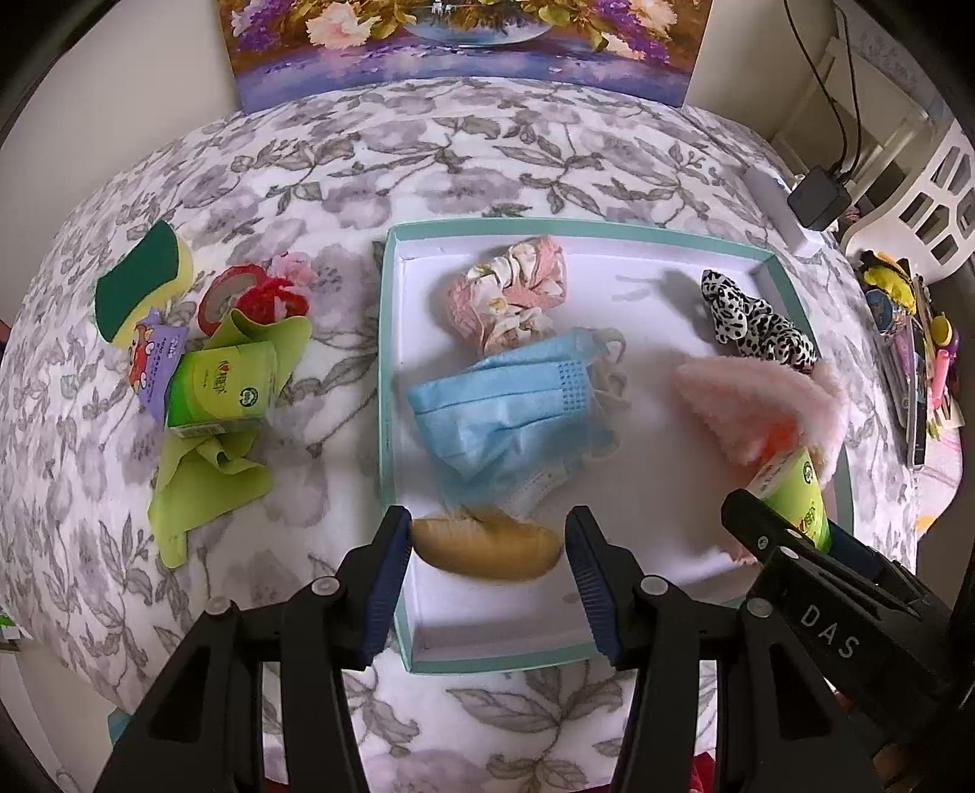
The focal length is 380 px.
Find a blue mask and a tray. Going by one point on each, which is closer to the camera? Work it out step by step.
Blue mask: pixel (523, 414), depth ≈ 15.2 cm
Tray: pixel (634, 279), depth ≈ 22.6 cm
Depths: 15.2 < 22.6
Closer: blue mask
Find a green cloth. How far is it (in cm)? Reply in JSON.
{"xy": [208, 477], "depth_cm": 17.0}
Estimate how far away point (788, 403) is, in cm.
13.3
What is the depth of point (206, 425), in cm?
15.9
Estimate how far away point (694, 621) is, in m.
0.060
